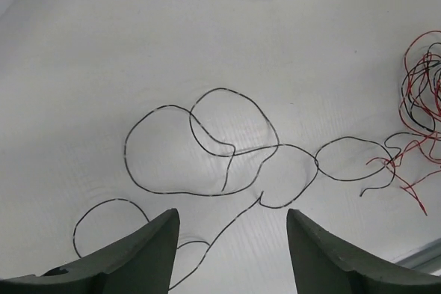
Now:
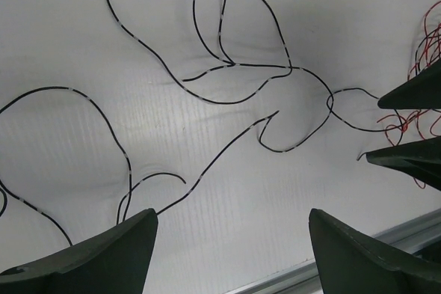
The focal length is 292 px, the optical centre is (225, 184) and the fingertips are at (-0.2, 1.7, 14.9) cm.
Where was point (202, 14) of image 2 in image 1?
[199, 127]
